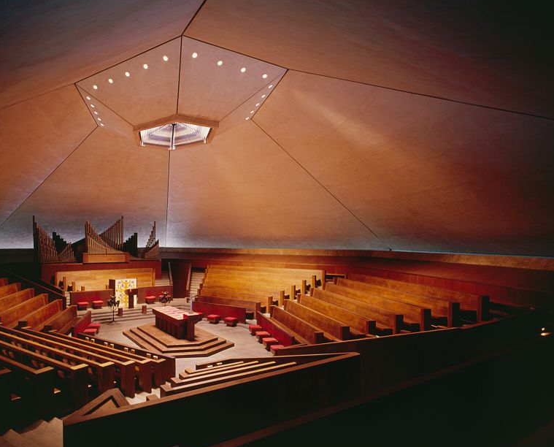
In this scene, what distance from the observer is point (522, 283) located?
5.51 metres

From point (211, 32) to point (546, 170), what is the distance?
4228mm

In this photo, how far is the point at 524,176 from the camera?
4604 millimetres

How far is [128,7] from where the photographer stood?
8.98ft

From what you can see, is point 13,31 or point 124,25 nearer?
point 13,31

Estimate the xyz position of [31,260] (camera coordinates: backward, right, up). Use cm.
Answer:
(-921, -597, -87)

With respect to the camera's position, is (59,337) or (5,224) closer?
(59,337)

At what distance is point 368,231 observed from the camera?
8.30 meters

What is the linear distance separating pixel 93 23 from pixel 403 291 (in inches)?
221

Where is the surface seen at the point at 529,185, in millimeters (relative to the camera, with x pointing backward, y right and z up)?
(-4691, 3192, 485)

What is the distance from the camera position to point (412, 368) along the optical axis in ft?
12.2

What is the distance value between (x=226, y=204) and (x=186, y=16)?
584 centimetres

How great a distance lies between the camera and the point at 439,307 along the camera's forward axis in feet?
16.8

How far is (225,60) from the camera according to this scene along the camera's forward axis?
5.15 m

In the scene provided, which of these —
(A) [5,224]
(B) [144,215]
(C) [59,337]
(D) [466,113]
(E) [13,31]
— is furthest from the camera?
(B) [144,215]

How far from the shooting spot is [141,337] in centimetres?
685

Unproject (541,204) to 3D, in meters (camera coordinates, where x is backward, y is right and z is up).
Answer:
(-4.81, 3.41, 0.26)

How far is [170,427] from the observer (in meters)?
1.71

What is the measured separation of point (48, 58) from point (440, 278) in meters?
6.23

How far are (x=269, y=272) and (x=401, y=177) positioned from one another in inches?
168

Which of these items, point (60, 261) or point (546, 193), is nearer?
point (546, 193)

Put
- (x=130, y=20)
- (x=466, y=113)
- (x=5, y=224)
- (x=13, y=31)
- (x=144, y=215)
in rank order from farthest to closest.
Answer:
(x=144, y=215), (x=5, y=224), (x=466, y=113), (x=130, y=20), (x=13, y=31)

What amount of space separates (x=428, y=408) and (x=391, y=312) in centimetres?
361
